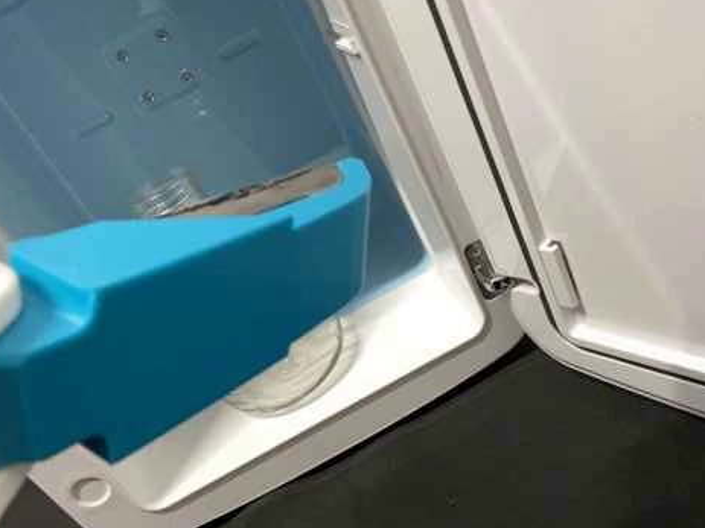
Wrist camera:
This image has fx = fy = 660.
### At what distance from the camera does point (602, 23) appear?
19.9cm.

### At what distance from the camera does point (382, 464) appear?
35.1cm.

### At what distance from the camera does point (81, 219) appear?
36.1cm.

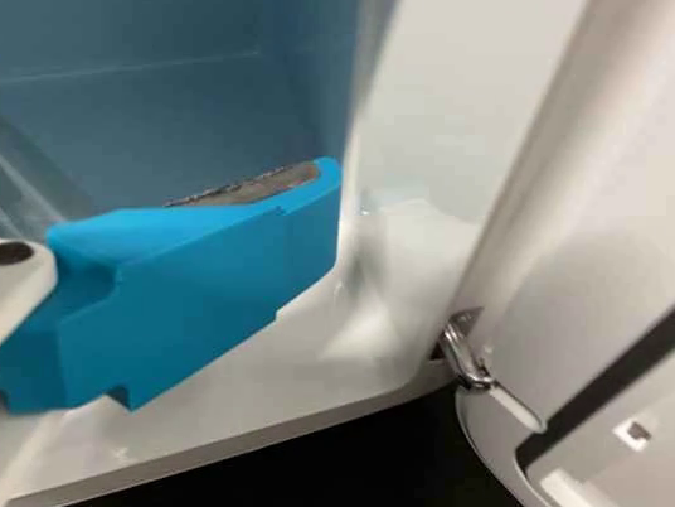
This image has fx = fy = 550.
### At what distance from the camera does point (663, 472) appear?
14.6cm.

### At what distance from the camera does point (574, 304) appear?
13.7cm.

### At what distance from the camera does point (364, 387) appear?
20.8cm.

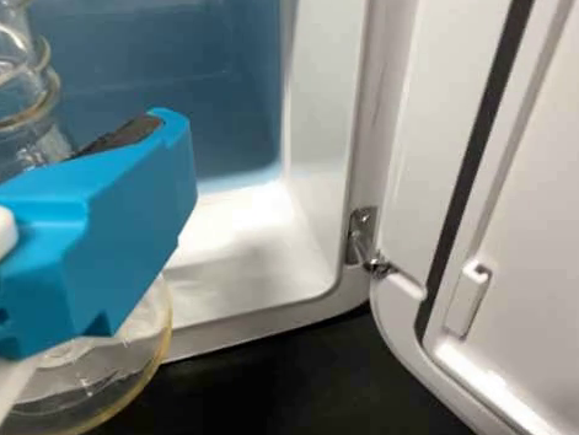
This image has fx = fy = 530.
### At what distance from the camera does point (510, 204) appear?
17.2cm.

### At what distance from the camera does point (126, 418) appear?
23.4cm.

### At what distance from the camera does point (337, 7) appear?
18.6cm.

